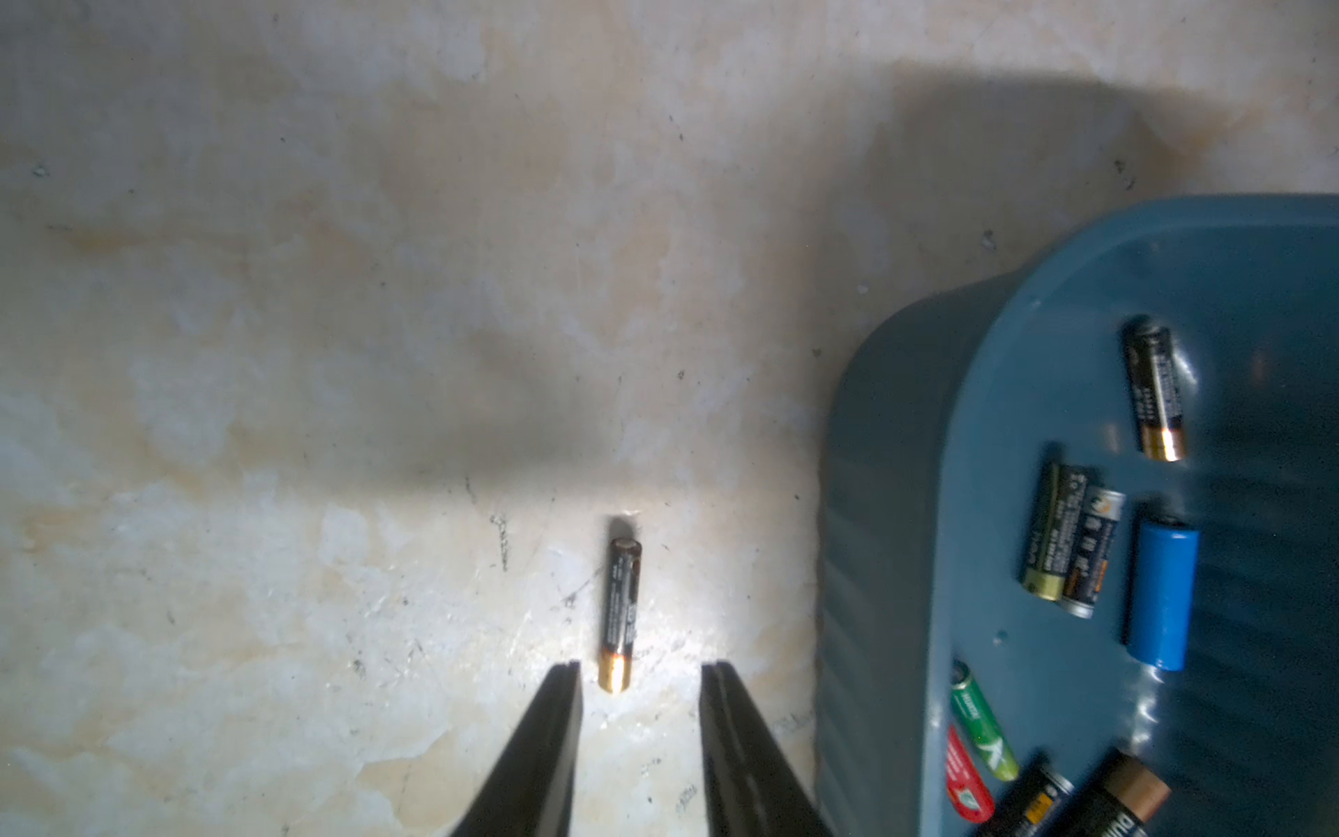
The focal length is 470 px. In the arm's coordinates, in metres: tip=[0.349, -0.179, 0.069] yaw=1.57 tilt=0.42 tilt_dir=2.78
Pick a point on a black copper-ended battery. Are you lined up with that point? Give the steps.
Black copper-ended battery: at (621, 609)
Going straight down, the gripper lands at: (630, 590)
Error right in the picture ≈ -0.003 m
Error up in the picture ≈ -0.005 m
Picture right, in the arm's axes = (cos(yaw), sin(yaw)) = (cos(1.57), sin(1.57)) = (0.001, 1.000)
Picture up, in the arm's axes = (-sin(yaw), cos(yaw)) = (-1.000, 0.001)
Move = error right · picture right + error up · picture up = -0.003 · (0.001, 1.000) + (-0.005) · (-1.000, 0.001) = (0.005, -0.003) m
New position = tip + move = (0.349, -0.179) + (0.005, -0.003) = (0.354, -0.182) m
Length of the move = √(0.005² + (-0.003)²) = 0.006 m
Lined up (within 0.02 m)? 0.006 < 0.02, so yes
